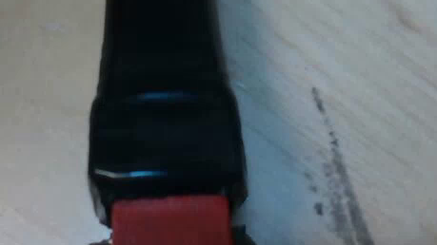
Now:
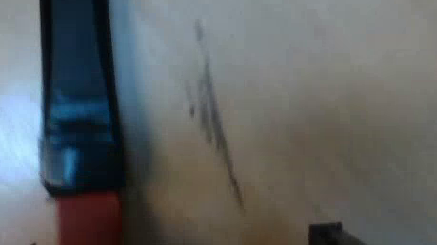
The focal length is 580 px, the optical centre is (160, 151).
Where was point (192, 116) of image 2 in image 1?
[321, 215]
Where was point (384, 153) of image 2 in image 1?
out of view
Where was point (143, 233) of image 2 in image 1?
out of view
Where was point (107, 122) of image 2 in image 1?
moved
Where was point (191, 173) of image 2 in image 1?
out of view
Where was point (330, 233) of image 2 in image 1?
on the gripper
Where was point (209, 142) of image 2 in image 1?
out of view
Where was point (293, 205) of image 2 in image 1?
out of view
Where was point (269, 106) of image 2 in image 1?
out of view
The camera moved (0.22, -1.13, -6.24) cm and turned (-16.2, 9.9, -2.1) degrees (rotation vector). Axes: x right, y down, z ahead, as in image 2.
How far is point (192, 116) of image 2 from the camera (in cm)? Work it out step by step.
Match in image 1: (321, 215)
Lens distortion: small
Corrected for the turn = (321, 215) rotated by (16.2, -9.9, 2.1) degrees = (218, 54)
Disparity in y = 54 - 116 = -62 px
Pixels from centre = 54 - 151 = -97 px
Depth = (focal length * move down - pixels from centre * move ahead) / disparity = (580 * (-1.13) - (-97) * (-6.24)) / (-62) = (-655.4 - 605.28) / (-62) = -1260.68 / (-62) = 20.3 cm
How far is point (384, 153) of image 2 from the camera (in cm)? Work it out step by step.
Match in image 1: out of view, so can't triangulate
Depth by eye ≈ 21.6 cm
